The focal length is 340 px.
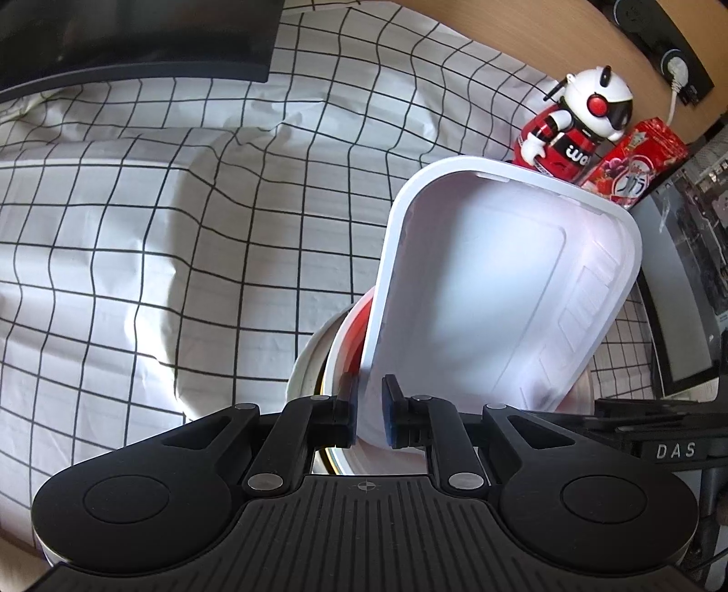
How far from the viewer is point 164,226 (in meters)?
0.225

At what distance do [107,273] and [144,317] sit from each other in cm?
5.0

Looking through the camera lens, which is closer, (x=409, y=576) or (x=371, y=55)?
(x=409, y=576)

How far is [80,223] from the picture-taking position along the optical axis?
8.02 inches

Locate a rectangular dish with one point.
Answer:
[495, 291]

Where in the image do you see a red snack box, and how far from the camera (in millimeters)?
[632, 159], 343 millimeters

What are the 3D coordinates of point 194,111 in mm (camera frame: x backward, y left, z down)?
(-312, 196, -216)

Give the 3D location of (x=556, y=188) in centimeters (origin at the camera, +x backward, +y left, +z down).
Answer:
(-10.4, -6.9, -4.0)

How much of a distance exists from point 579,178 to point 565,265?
38.7 centimetres

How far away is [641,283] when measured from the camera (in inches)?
17.96

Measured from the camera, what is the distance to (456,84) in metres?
0.375

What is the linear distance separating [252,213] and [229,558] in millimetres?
300

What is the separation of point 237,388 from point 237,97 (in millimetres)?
310

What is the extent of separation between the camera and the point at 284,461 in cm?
6.5

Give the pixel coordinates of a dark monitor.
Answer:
(127, 36)

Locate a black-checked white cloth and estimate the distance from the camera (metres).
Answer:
(136,227), 0.217 metres

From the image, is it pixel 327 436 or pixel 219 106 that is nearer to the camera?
pixel 327 436

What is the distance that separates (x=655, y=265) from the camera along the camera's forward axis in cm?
43.2

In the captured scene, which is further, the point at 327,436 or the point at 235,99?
the point at 235,99

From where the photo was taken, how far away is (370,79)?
0.332 metres

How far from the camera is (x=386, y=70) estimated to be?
1.066 ft
